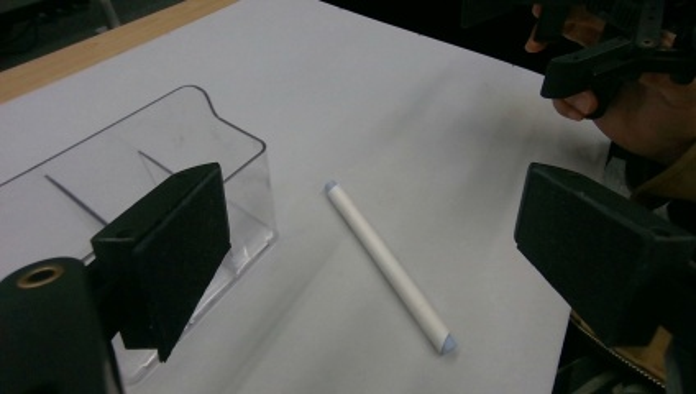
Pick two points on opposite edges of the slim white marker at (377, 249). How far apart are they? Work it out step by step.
True size ≈ 14.6 cm
Edges: (330, 182), (450, 351)
Size in the image = √((450 - 330)² + (351 - 182)²) = 207 px
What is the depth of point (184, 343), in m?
0.212
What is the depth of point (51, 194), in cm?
16.6
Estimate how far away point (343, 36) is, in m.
0.454
